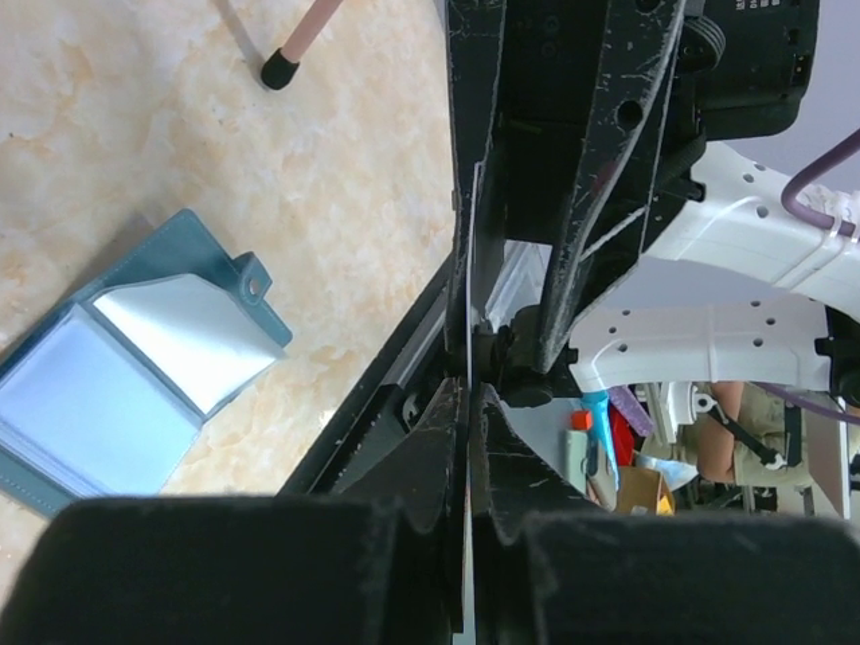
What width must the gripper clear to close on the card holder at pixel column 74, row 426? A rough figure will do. ~10 centimeters.
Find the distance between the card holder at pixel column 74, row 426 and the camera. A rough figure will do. ~27 centimeters.
